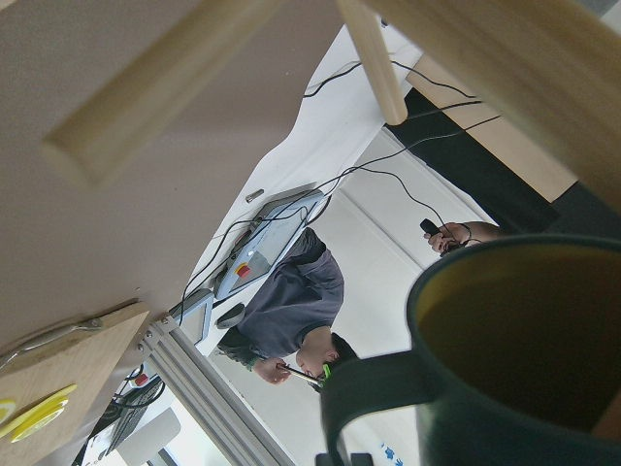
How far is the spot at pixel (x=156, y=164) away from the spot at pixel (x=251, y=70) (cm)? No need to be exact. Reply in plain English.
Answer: The Euclidean distance from the spot at pixel (x=156, y=164) to the spot at pixel (x=251, y=70) measures 10 centimeters.
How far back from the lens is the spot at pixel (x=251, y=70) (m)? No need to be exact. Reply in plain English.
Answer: The spot at pixel (x=251, y=70) lies at roughly 0.35 meters from the camera.
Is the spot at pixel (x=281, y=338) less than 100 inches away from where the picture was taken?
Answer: Yes.
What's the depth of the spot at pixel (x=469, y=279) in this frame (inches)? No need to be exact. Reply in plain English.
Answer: In this image, the depth of the spot at pixel (x=469, y=279) is roughly 5 inches.
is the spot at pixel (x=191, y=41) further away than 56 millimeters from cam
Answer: Yes.
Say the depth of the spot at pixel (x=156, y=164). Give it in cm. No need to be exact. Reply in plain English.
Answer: The range from the camera to the spot at pixel (x=156, y=164) is 35 centimeters.
